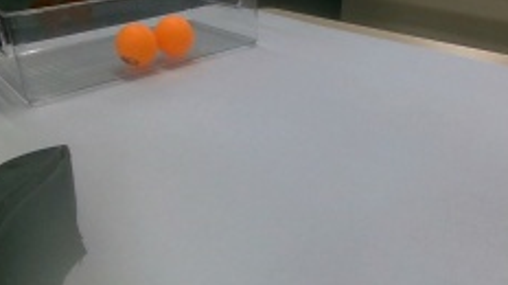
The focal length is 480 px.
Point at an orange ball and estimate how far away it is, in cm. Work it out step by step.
Pixel: (176, 38)
Edges: (175, 16), (175, 58)
Span in pixels = 58 − 16 = 42 px
Actual span ≈ 3.9 cm
Distance = focal length × actual span / span in pixels = 480 × 3.9 / 42 = 44.6 cm
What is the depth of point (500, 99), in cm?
37.1
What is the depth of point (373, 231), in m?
0.235
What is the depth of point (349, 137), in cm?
32.7
